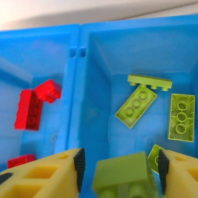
| the blurred lime green brick seen at (122,173) camera distance | 8.8 centimetres |
| jaw alignment to the blurred lime green brick seen at (122,173) | right: 0.0 centimetres and down: 0.4 centimetres |
